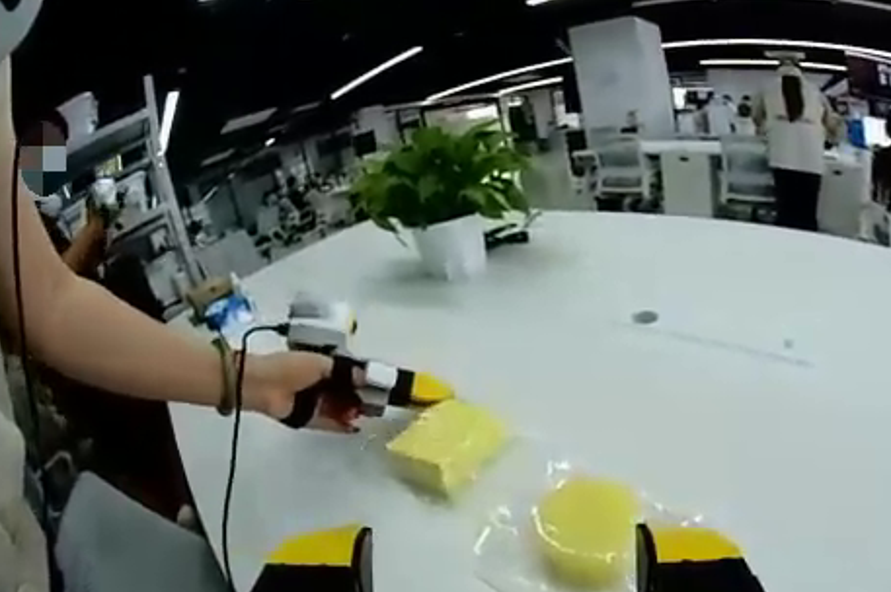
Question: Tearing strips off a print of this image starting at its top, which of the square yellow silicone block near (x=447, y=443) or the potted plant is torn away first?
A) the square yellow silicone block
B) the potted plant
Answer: B

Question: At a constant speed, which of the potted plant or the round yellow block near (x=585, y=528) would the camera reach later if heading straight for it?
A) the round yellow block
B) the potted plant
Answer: B

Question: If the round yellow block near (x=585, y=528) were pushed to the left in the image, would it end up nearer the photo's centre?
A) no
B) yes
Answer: B

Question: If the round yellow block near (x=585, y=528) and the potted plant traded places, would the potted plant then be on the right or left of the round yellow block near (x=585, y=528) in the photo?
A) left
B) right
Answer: B

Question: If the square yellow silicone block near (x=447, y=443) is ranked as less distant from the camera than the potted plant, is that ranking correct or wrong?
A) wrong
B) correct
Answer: B

